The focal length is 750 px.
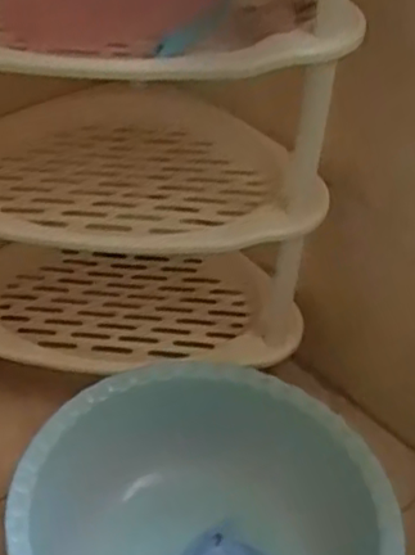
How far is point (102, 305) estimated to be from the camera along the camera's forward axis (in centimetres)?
102.8

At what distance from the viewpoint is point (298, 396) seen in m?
0.87

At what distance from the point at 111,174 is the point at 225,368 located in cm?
27.7

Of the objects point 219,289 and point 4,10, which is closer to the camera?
point 4,10

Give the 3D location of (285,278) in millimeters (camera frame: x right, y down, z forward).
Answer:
(93, 1, 931)

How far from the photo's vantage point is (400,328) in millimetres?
966

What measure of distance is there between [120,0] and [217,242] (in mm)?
255

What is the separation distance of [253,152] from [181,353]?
0.877 feet

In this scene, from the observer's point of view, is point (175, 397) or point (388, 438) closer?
point (175, 397)

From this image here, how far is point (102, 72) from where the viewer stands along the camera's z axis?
26.43 inches

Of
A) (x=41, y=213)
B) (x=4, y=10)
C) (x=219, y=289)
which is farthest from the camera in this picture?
(x=219, y=289)

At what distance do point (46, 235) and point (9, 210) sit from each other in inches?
2.90

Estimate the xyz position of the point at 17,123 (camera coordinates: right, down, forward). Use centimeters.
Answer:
(-24.2, -19.5, 94.5)

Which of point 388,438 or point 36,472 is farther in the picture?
point 388,438

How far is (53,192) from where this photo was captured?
2.873 feet

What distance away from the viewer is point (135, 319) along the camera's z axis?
39.54 inches

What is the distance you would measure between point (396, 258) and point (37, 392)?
0.48 meters

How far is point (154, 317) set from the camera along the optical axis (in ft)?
3.32

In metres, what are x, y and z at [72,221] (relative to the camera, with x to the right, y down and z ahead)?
(-0.154, -0.064, 0.849)

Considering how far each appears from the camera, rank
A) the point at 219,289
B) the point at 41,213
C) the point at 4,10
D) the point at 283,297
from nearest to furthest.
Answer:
the point at 4,10
the point at 41,213
the point at 283,297
the point at 219,289

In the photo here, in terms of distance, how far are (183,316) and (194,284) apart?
0.06 meters

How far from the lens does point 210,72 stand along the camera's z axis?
683mm

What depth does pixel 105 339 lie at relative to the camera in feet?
3.20
